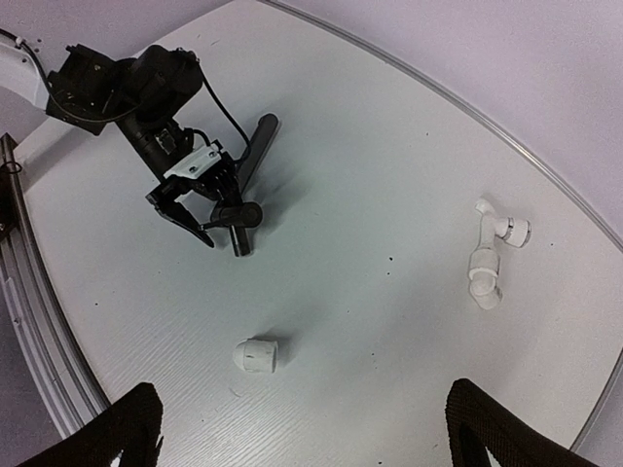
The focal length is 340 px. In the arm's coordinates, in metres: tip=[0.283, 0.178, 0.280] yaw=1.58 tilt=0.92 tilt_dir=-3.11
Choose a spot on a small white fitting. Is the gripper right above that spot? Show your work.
Small white fitting: pixel (254, 355)
Spot straight below the gripper: (314, 391)
Error right in the picture ≈ -0.059 m
Error up in the picture ≈ 0.036 m
Picture right, in the arm's axes = (cos(yaw), sin(yaw)) = (cos(1.58), sin(1.58)) = (-0.009, 1.000)
Picture up, in the arm's axes = (-sin(yaw), cos(yaw)) = (-1.000, -0.009)
Move = error right · picture right + error up · picture up = -0.059 · (-0.009, 1.000) + 0.036 · (-1.000, -0.009) = (-0.035, -0.059) m
New position = tip + move = (0.283, 0.178) + (-0.035, -0.059) = (0.248, 0.119) m
Length of the move = √((-0.035)² + (-0.059)²) = 0.069 m
Lined up (within 0.02 m)? 0.069 ≥ 0.02, so no
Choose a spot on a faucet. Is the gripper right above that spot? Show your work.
Faucet: pixel (513, 231)
Spot straight below the gripper: (314, 391)
Error right in the picture ≈ 0.266 m
Error up in the picture ≈ 0.177 m
Picture right, in the arm's axes = (cos(yaw), sin(yaw)) = (cos(1.58), sin(1.58)) = (-0.009, 1.000)
Picture up, in the arm's axes = (-sin(yaw), cos(yaw)) = (-1.000, -0.009)
Move = error right · picture right + error up · picture up = 0.266 · (-0.009, 1.000) + 0.177 · (-1.000, -0.009) = (-0.179, 0.264) m
New position = tip + move = (0.283, 0.178) + (-0.179, 0.264) = (0.104, 0.442) m
Length of the move = √((-0.179)² + 0.264²) = 0.319 m
Lined up (within 0.02 m)? 0.319 ≥ 0.02, so no
